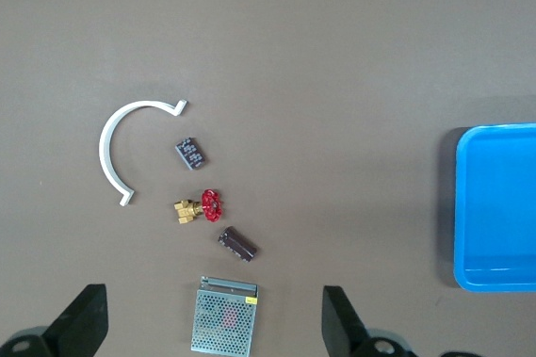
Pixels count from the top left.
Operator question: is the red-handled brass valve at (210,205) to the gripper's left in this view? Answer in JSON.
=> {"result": true}
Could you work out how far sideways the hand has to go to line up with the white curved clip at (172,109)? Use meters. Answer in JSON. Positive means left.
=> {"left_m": 0.092}
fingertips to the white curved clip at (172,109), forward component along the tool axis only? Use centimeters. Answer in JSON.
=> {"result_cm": 42.0}
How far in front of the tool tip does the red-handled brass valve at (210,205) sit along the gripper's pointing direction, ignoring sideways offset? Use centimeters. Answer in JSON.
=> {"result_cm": 40.1}
